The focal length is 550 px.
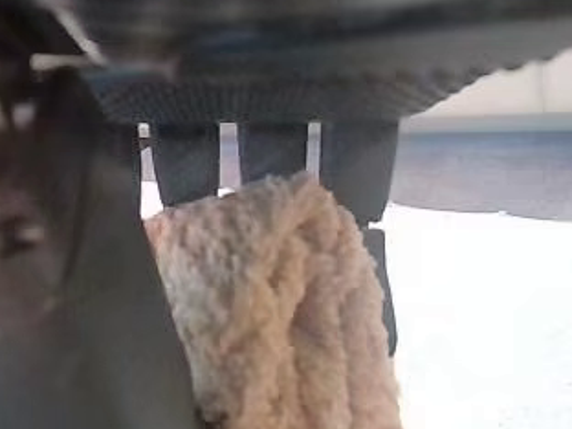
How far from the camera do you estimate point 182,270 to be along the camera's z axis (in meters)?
0.082

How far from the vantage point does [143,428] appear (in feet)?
0.190

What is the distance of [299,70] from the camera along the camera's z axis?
5.9 cm

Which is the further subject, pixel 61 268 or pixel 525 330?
pixel 525 330

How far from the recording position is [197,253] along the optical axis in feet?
0.273

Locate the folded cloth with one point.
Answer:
(292, 352)

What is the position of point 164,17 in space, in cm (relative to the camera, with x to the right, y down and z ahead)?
(-1.1, -1.8, 5.1)

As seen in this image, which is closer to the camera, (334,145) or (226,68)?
(226,68)

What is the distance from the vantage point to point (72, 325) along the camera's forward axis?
0.049 metres

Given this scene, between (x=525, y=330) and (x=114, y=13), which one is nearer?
(x=114, y=13)

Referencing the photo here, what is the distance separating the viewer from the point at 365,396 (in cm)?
8.6

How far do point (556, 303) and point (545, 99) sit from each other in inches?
12.68

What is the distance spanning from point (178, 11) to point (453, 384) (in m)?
0.584

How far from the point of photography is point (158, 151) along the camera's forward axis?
11.0 cm

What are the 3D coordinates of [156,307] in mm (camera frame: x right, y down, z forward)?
(-15, 11, 61)

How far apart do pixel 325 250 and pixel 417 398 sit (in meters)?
0.535

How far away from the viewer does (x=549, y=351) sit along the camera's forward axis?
0.569 m

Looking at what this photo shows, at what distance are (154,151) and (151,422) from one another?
0.065 meters
